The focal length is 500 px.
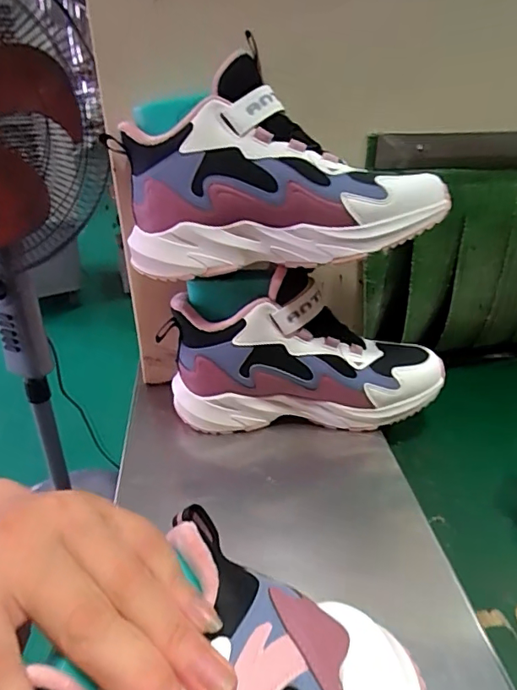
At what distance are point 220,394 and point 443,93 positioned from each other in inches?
11.81

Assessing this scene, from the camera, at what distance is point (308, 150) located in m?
0.370

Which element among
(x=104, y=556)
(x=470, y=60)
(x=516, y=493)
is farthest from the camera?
(x=516, y=493)

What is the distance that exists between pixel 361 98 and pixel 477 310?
26.7 centimetres

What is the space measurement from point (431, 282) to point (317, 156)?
0.209 meters

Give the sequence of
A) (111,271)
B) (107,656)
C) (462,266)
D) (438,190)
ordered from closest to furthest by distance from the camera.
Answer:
(107,656) < (438,190) < (462,266) < (111,271)

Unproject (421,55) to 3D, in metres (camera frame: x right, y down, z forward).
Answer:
(0.100, -0.177, 0.308)

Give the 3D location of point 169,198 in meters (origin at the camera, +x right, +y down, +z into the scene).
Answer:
(-0.068, -0.111, 0.382)

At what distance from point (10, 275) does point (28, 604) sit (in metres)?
0.861

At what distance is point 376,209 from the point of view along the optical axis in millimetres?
364

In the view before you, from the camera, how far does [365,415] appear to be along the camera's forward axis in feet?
1.501

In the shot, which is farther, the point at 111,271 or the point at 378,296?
the point at 111,271

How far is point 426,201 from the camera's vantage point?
0.368 m

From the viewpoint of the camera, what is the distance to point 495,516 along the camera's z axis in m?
0.415

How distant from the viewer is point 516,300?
0.541m

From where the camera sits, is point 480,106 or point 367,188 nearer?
point 367,188

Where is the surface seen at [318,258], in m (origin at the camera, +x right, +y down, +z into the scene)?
(0.045, -0.065, 0.377)

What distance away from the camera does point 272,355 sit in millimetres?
430

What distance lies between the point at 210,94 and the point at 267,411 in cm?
26.4

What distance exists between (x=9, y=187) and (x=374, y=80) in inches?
24.06

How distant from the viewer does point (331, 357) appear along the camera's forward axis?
43.5cm

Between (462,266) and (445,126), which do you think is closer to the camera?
(445,126)

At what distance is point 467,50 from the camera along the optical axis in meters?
0.302
